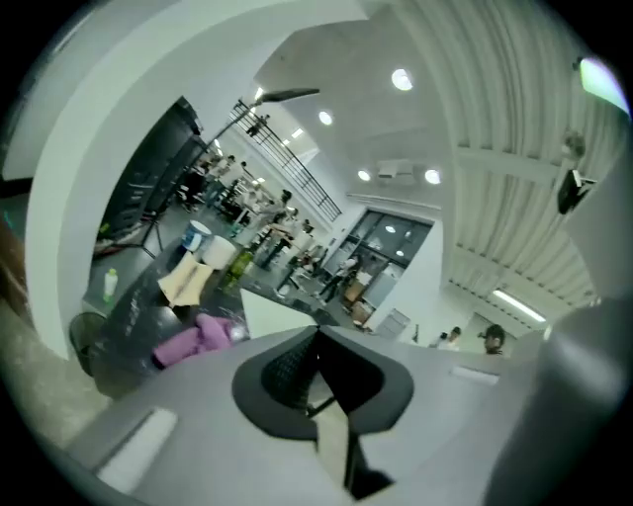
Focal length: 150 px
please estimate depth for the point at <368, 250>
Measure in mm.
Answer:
6002 millimetres
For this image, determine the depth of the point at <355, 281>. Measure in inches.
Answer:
221.0 inches
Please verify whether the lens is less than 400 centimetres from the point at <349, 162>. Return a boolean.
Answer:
False
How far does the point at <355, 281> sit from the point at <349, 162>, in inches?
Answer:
203.0 inches
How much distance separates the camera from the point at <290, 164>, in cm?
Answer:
552.5 centimetres
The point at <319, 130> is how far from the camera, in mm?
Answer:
5015 millimetres
